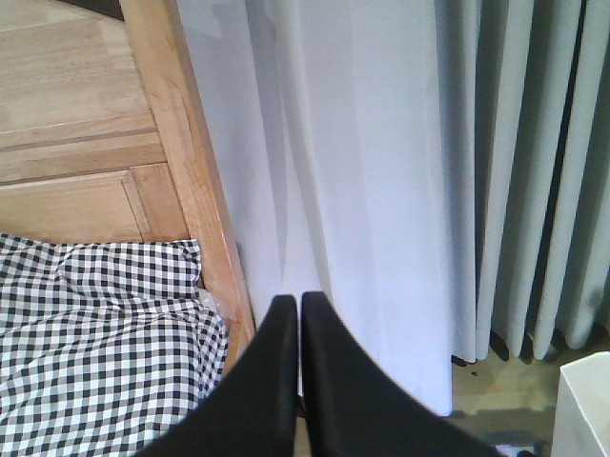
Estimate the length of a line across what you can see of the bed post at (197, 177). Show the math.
Physical size ≈ 7.2 cm
Edges: (174, 183), (217, 172)
Size in the image = √((217 − 174)² + (183 − 172)²) = 44 px
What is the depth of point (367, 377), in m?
0.079
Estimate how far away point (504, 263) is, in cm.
113.9
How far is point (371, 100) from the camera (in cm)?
82.4
